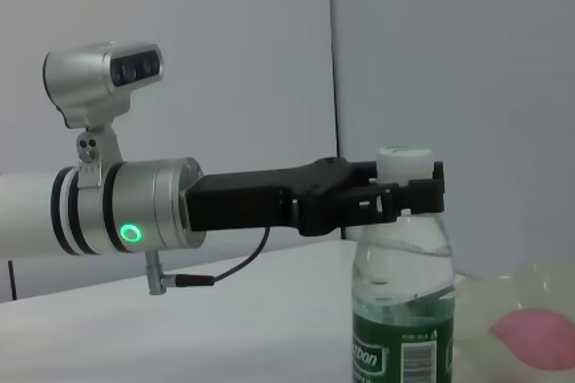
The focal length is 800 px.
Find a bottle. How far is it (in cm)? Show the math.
Location: (402, 289)
Edge pixels: (353, 330), (451, 333)
Apparent size = √((451 − 353)² + (333 − 330)²) = 98 px
Real size ≈ 5.7 cm
Distance = focal length × real size ÷ apparent size = 800 × 5.7 ÷ 98 = 46.5 cm
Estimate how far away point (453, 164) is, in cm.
82.6
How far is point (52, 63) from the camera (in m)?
0.48
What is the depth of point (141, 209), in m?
0.49
